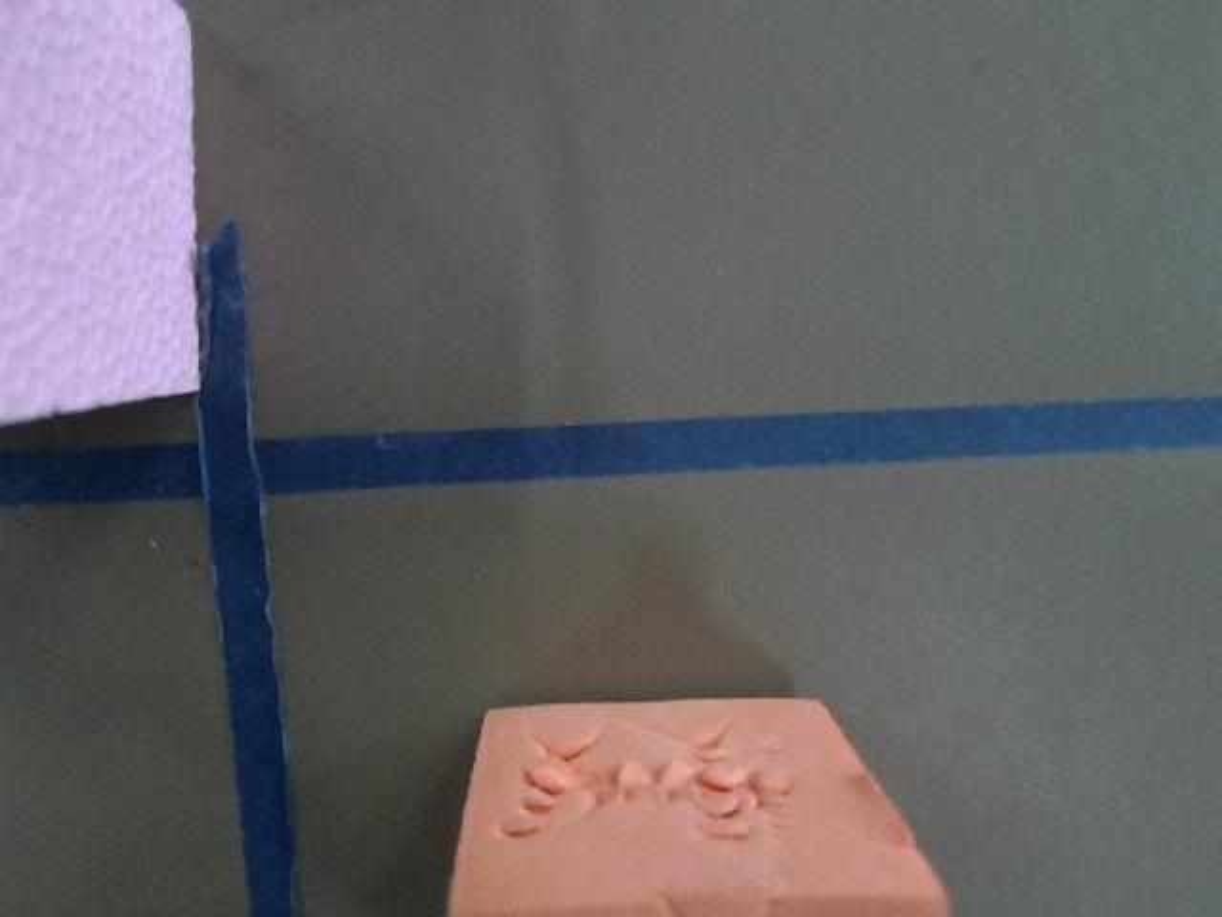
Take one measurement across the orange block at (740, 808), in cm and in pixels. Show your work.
Real span ~ 6.0 cm
Endpoints: (466, 808), (892, 808)
Apparent span = 892 - 466 = 426 px
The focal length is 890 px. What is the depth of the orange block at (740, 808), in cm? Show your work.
Distance = focal length * real span / apparent span = 890 * 6.0 / 426 = 12.5 cm
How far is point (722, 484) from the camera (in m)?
0.164
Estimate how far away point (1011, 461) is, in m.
0.169
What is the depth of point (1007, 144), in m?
0.159
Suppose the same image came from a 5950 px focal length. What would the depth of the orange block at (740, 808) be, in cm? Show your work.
Distance = focal length * real span / apparent span = 5950 * 6.0 / 426 = 83.8 cm
